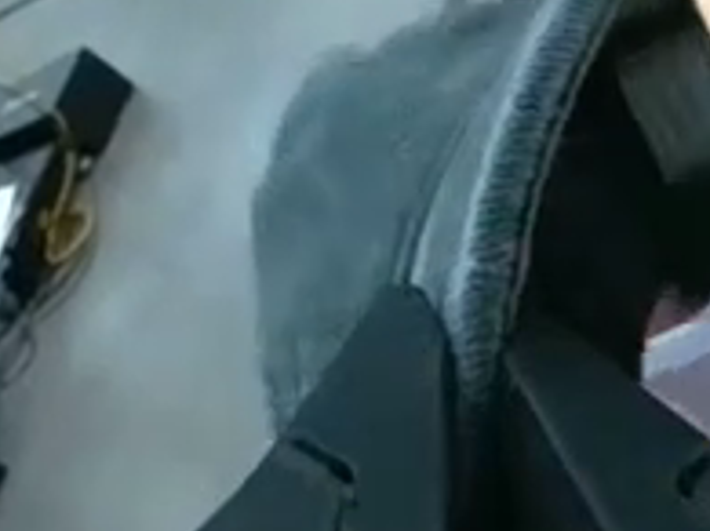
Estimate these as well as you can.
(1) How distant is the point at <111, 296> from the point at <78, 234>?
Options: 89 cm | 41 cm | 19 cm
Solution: 41 cm
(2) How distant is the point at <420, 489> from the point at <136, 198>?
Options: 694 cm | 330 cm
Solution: 330 cm
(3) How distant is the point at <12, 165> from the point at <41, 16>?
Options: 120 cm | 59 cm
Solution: 120 cm
